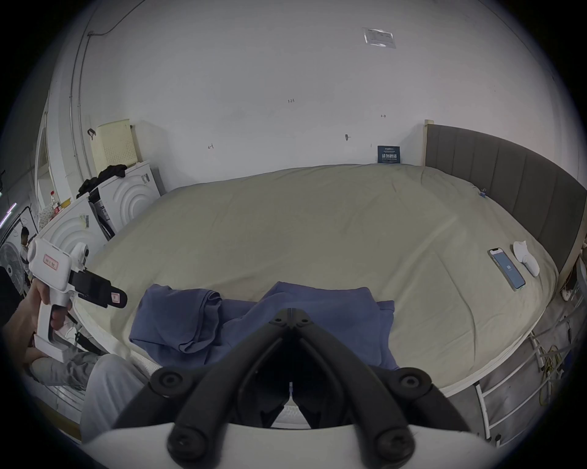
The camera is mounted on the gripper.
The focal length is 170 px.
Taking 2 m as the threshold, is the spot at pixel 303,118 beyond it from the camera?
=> No.
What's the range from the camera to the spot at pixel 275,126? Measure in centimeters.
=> 100.4 cm.
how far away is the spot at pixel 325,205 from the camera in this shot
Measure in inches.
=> 21.6 in.
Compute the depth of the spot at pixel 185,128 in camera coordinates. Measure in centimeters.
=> 100.9 cm.
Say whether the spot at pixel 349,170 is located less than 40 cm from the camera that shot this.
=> No.
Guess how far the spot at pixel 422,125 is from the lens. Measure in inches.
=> 33.5 in.
